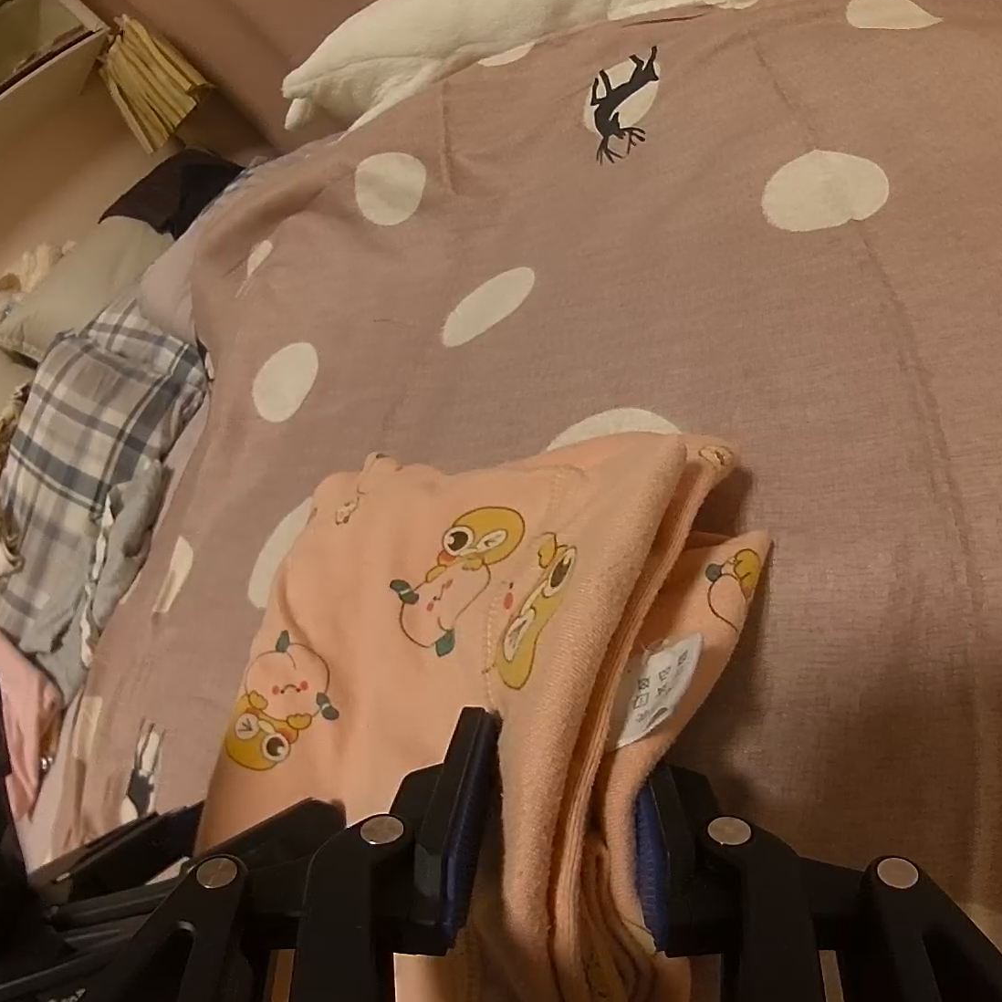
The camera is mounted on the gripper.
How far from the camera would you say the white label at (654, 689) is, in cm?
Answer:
10.4 centimetres or so.
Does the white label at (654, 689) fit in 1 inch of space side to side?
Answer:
yes
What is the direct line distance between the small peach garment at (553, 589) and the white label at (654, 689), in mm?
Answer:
Straight line: 32 millimetres.
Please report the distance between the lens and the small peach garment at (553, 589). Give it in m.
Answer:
It's 0.122 metres away.
